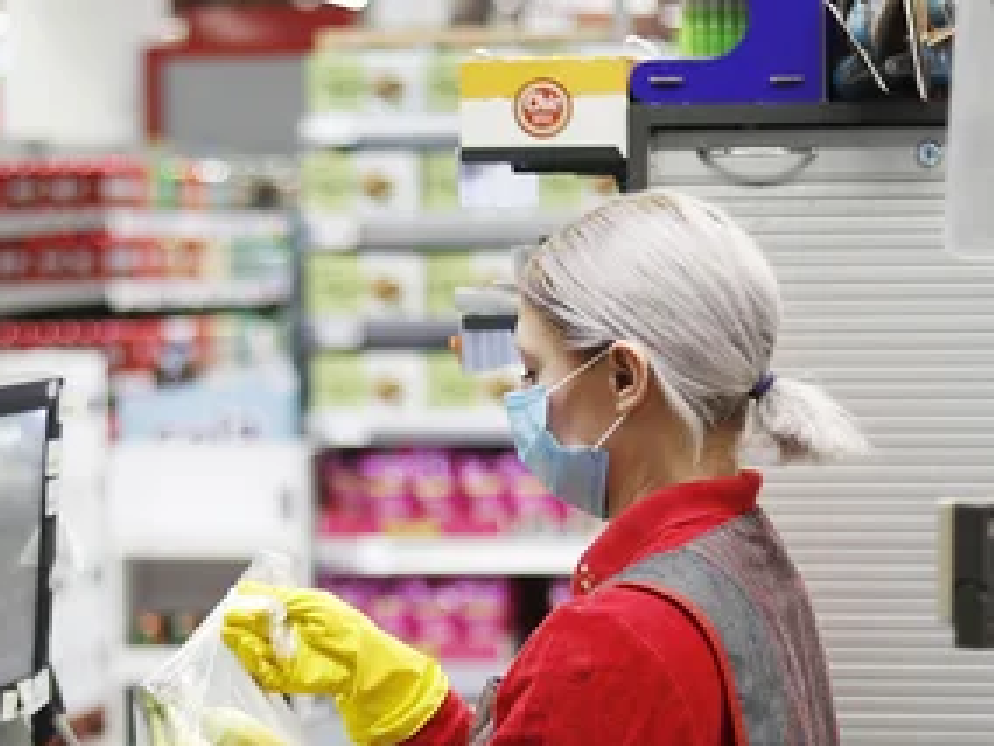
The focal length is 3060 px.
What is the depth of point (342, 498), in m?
10.281
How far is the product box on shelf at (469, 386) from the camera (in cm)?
1006.2
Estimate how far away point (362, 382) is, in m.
10.156
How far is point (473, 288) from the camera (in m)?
10.055
